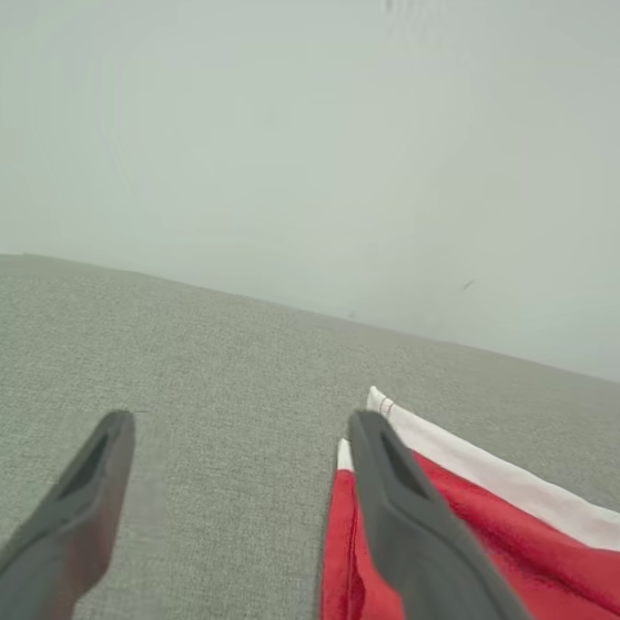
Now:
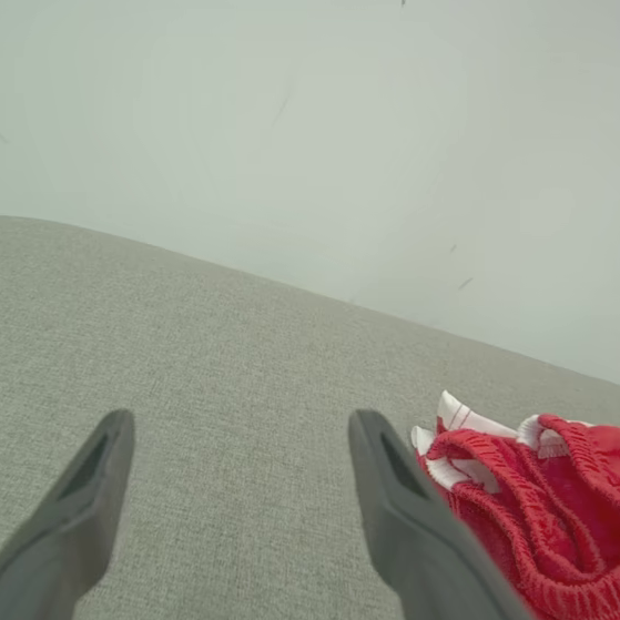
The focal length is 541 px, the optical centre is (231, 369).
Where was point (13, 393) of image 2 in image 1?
[8, 454]
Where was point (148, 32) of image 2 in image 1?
[121, 47]
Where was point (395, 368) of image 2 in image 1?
[400, 386]
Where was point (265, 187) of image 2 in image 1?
[253, 197]
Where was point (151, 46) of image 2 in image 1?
[125, 61]
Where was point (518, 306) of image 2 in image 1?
[518, 299]
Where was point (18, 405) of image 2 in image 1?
[13, 468]
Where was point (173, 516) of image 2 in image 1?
[183, 581]
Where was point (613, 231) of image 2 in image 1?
[611, 217]
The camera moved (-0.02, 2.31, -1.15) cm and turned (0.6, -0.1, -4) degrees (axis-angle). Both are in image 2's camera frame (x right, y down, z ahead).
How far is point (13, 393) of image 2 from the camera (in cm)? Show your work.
Same point in image 1: (8, 454)
Lens distortion: small
Without the rotation = (8, 454) rotated by (-0.6, 0.1, 4) degrees = (3, 444)
Parallax in y = 444 - 393 = 51 px
Pixels from centre = 444 - 369 = 75 px
Depth = (focal length × move down - pixels from centre × move ahead) / parallax = (541 × 2.31 - 75 × (-1.15)) / 51 = (1249.71 - (-86.25)) / 51 = 1335.96 / 51 = 26.2 cm
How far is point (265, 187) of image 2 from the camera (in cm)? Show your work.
Same point in image 1: (253, 197)
Lens distortion: small
Without the rotation = (253, 197) rotated by (-0.6, 0.1, 4) degrees = (266, 205)
Parallax in y = 205 - 187 = 18 px
Pixels from centre = 205 - 369 = -164 px
Depth = (focal length × move down - pixels from centre × move ahead) / parallax = (541 × 2.31 - (-164) × (-1.15)) / 18 = (1249.71 - 188.6) / 18 = 1061.11 / 18 = 59.0 cm
